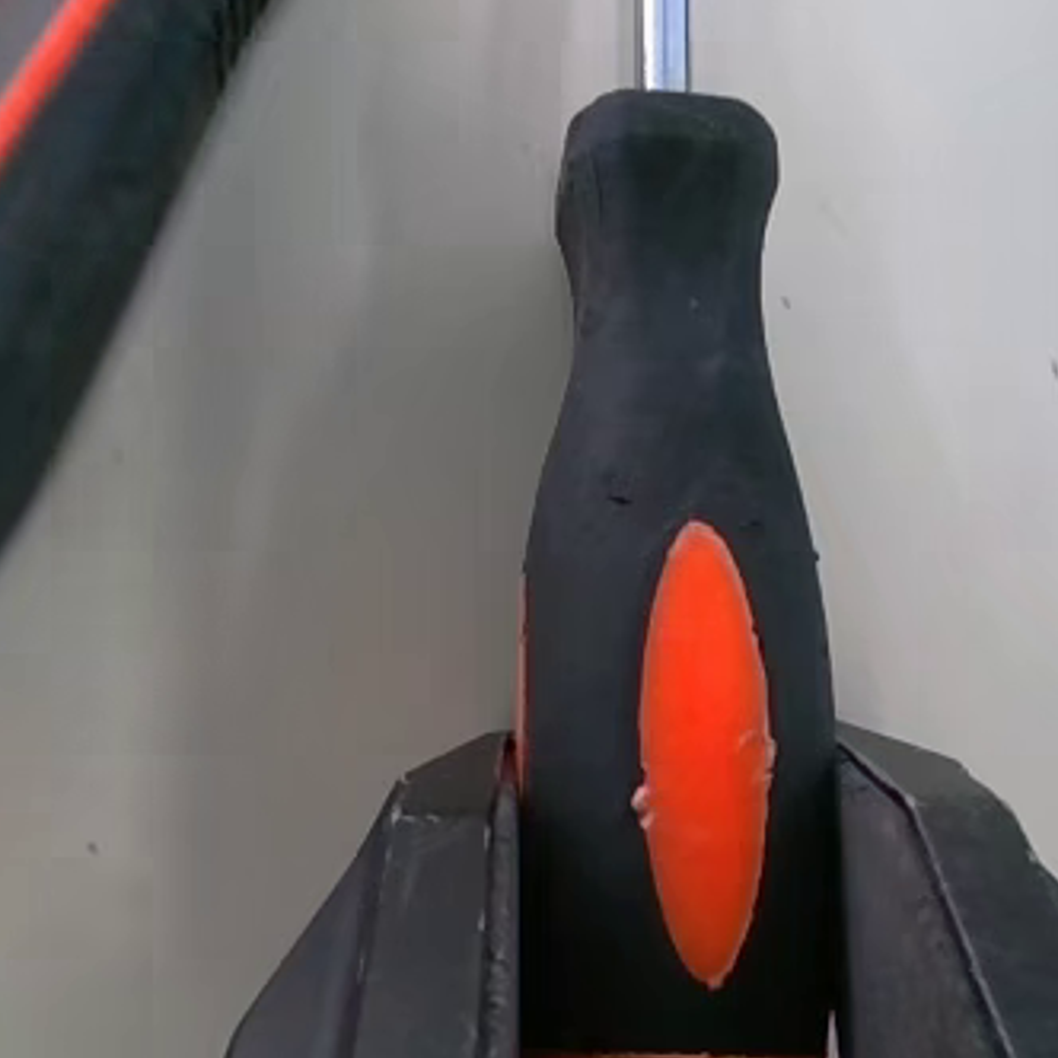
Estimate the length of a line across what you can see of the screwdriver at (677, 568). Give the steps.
Actual size ≈ 2.0 cm
Edges: (524, 571), (814, 566)
Apparent size = √((814 − 524)² + (571 − 566)²) = 290 px
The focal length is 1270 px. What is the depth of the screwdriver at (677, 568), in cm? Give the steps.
Distance from the camera = focal length × actual size ÷ apparent size = 1270 × 2.0 ÷ 290 = 8.8 cm
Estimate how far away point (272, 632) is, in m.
0.105
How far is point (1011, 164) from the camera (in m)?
0.129
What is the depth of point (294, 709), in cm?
10.4
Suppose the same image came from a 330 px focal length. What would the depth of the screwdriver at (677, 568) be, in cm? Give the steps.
Distance from the camera = focal length × actual size ÷ apparent size = 330 × 2.0 ÷ 290 = 2.3 cm
